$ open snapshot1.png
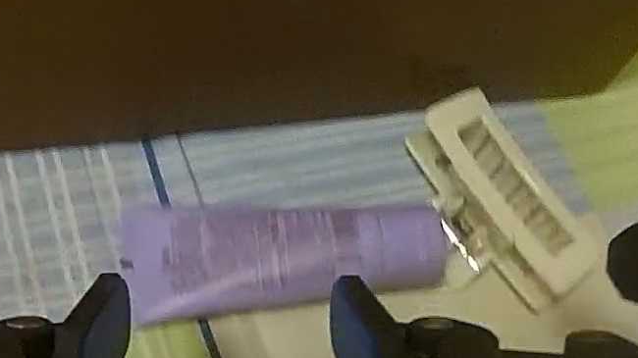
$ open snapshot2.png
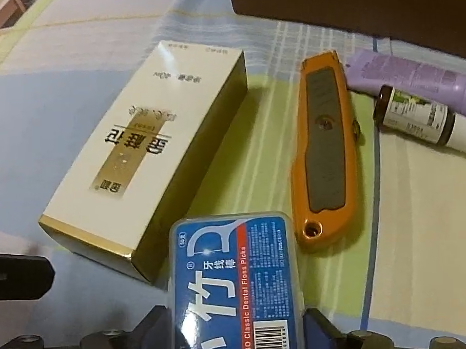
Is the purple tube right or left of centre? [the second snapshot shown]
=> right
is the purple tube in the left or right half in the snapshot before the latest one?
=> left
